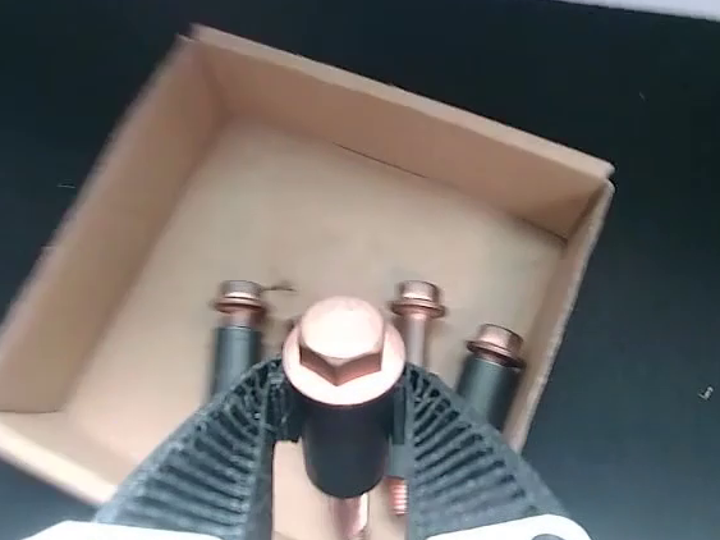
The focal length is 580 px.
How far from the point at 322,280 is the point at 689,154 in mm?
152

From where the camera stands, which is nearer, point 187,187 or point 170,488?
point 170,488

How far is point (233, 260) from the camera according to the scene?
0.229 metres

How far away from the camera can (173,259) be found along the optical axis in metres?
0.231

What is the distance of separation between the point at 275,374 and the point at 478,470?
4.5 centimetres

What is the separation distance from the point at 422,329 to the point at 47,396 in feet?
0.438

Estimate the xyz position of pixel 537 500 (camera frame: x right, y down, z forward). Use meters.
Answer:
(0.026, 0.034, 0.087)

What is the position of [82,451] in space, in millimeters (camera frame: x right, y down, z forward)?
(-94, 61, 197)

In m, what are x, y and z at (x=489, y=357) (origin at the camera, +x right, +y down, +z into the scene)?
(0.043, 0.029, 0.192)

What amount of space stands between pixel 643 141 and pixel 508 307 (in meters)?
0.090

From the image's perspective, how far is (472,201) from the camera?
0.223 m

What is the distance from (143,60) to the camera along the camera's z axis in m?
0.272

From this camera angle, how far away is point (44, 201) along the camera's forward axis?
252 mm

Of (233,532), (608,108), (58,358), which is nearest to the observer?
(233,532)

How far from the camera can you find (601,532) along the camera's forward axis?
0.192 metres

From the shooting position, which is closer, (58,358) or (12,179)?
(58,358)

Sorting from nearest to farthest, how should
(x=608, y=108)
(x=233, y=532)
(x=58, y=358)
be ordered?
(x=233, y=532) → (x=58, y=358) → (x=608, y=108)

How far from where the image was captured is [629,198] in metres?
0.227

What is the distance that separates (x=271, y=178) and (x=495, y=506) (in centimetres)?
17.7

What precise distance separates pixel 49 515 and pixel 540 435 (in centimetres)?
18.0

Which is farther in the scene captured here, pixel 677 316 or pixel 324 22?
pixel 324 22

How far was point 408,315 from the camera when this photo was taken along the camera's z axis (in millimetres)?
209

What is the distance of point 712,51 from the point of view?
244 millimetres
